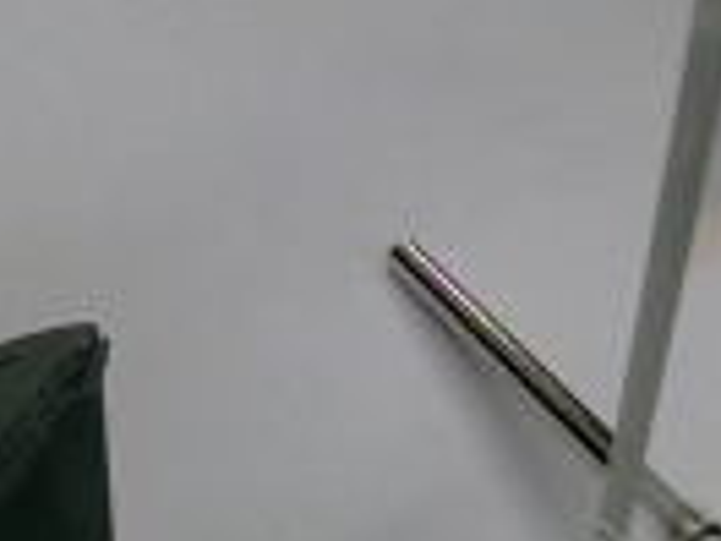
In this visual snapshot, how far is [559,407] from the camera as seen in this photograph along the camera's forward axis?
0.17 meters

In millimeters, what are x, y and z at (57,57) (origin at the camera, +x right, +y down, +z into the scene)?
(-55, -38, 217)

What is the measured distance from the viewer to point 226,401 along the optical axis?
6.87 inches

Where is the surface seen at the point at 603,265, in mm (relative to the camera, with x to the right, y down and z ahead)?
(40, -1, 197)

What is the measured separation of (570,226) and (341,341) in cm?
4.7

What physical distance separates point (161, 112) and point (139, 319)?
1.78 inches

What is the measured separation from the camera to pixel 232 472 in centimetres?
16.7

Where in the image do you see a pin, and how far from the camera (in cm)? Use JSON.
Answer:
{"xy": [548, 396], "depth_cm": 17.4}

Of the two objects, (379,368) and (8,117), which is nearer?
(379,368)

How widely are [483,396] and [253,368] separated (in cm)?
3.5

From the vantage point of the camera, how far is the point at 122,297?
18.5cm

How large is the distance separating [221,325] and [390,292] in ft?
0.09

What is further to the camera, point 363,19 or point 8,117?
point 363,19

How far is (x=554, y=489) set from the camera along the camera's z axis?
17.0 centimetres

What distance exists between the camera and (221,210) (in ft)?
0.65

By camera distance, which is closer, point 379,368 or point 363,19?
point 379,368

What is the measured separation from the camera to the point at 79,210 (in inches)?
7.67

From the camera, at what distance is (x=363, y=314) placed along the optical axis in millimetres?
187
